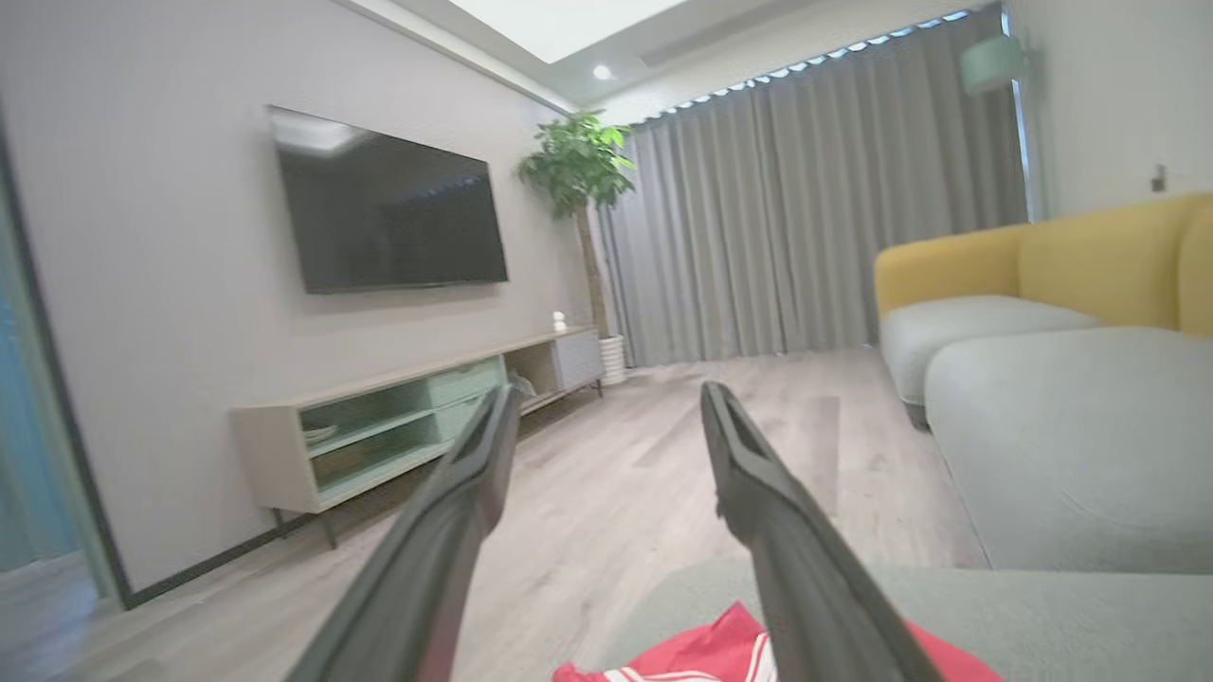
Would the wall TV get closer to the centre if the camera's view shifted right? no
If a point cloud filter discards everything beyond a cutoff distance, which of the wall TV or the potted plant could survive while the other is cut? the wall TV
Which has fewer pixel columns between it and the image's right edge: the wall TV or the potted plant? the potted plant
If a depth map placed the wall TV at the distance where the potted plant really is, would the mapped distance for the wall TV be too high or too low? too high
